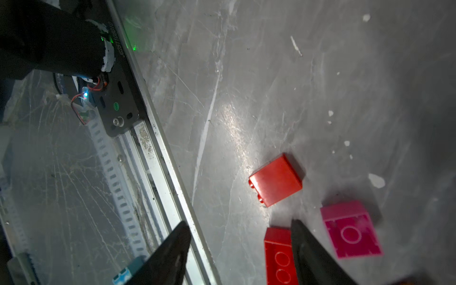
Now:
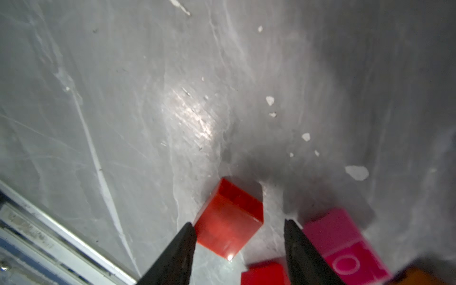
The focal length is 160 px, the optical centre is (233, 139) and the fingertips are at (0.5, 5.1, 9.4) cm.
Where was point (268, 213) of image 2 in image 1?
[303, 188]
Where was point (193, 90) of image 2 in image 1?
[286, 93]
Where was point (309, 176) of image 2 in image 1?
[341, 171]
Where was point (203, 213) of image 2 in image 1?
[259, 170]
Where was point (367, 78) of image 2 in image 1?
[397, 119]
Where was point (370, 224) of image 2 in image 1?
[378, 225]
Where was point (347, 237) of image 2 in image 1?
[356, 213]
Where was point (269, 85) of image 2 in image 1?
[333, 104]
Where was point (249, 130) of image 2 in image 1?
[311, 126]
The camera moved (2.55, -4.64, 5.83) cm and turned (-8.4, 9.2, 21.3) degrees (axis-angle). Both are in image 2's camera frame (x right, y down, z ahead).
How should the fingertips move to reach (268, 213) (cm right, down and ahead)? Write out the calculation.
Same point in image 1: (303, 188)
Lens distortion: small
Without the rotation = (303, 188) rotated by (8.4, -9.2, -21.3) degrees = (281, 140)
Disparity in y = 140 − 213 = -73 px
Pixels from centre = 140 − 139 = 1 px
Depth = (focal length × move down − pixels from centre × move ahead) ÷ disparity = (160 × (-4.64) − 1 × 5.83) ÷ (-73) = (-742.4 − 5.83) ÷ (-73) = -748.23 ÷ (-73) = 10.2 cm
Right of the camera ≈ 2.2 cm
Down from the camera ≈ 4.4 cm
From the fingertips = (right, down, depth) − fingertips = (2.2, 4.4, 10.2) − (0.5, 5.1, 9.4) = (1.7, -0.7, 0.8) cm
Between the fingers? maybe
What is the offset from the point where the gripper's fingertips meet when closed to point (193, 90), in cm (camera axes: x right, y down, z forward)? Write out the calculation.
Same point in image 1: (286, 93)
Lens distortion: small
Without the rotation = (286, 93) rotated by (8.4, -9.2, -21.3) degrees = (237, 56)
Disparity in x = 237 − 193 = 44 px
Pixels from centre = 237 − 233 = 4 px
Depth = (focal length × move right − pixels from centre × move ahead) ÷ disparity = (160 × 2.55 − 4 × 5.83) ÷ 44 = (408 − 23.32) ÷ 44 = 384.68 ÷ 44 = 8.7 cm
Right of the camera ≈ -2.2 cm
Down from the camera ≈ -2.5 cm
From the fingertips = (right, down, depth) − fingertips = (-2.2, -2.5, 8.7) − (0.5, 5.1, 9.4) = (-2.7, -7.6, -0.7) cm
Between the fingers? no
